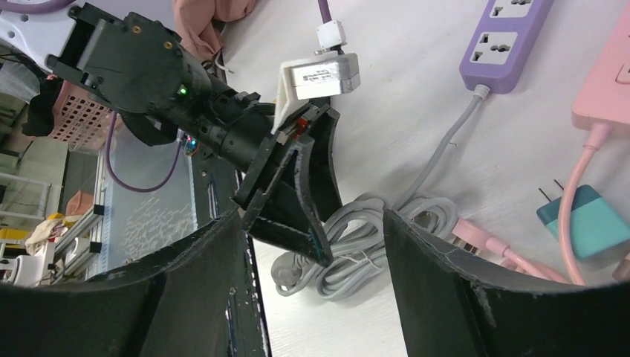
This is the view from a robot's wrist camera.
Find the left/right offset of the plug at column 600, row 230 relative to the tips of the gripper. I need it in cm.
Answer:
right: 20.8cm
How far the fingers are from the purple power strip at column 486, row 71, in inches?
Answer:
approx. 10.3in
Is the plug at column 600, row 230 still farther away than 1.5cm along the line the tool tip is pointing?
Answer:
yes
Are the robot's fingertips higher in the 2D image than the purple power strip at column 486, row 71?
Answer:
no
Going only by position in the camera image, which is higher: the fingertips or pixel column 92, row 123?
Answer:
pixel column 92, row 123
